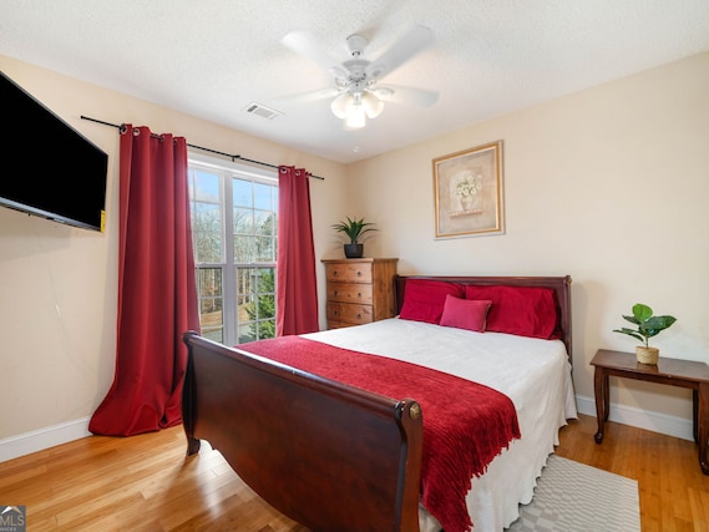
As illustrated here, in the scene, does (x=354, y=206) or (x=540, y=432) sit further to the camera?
(x=354, y=206)

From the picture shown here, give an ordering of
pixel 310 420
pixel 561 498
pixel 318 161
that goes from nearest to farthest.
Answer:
pixel 310 420 → pixel 561 498 → pixel 318 161

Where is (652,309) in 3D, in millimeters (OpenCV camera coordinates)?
(2073, 304, 2351)

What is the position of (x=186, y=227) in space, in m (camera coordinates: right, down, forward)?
(-1.41, -0.32, 2.70)

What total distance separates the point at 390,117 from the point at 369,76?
1.16 m

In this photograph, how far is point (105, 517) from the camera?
1.52 metres

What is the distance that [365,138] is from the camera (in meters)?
3.50

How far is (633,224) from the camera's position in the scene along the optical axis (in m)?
2.44

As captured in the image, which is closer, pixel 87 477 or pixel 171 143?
pixel 87 477

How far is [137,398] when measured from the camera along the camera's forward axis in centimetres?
234

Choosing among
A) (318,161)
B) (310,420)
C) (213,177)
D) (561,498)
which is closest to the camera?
(310,420)

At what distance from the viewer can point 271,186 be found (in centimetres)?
361

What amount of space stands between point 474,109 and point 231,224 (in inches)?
97.6

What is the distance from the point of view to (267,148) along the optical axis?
3.46 meters

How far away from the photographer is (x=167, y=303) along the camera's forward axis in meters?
2.54

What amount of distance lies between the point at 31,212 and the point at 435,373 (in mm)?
2216

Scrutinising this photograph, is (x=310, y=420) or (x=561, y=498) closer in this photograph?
(x=310, y=420)

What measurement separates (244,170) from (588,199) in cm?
305

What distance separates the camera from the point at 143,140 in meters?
2.48

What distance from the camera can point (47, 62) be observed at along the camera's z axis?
2.08m

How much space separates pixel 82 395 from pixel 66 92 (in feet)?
6.98

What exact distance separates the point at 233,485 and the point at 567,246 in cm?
292

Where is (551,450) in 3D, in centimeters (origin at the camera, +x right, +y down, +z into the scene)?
(121, 114, 207)
